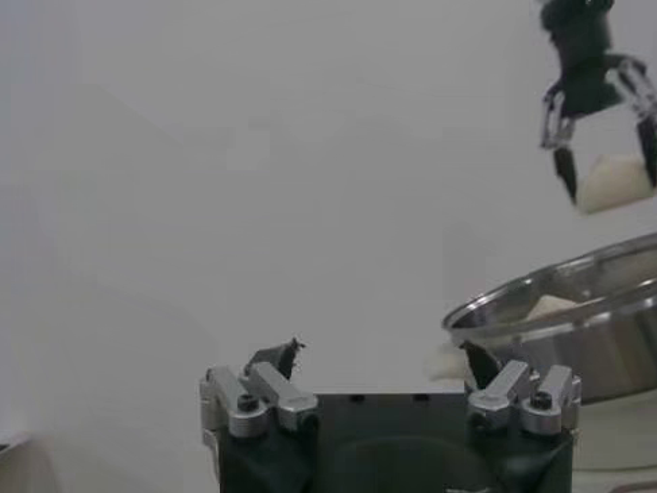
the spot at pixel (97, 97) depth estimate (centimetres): 72.5
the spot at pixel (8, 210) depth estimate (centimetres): 71.8
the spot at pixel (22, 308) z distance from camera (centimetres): 71.5
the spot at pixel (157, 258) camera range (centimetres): 72.3
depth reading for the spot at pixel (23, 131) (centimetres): 72.1
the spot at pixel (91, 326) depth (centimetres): 71.6
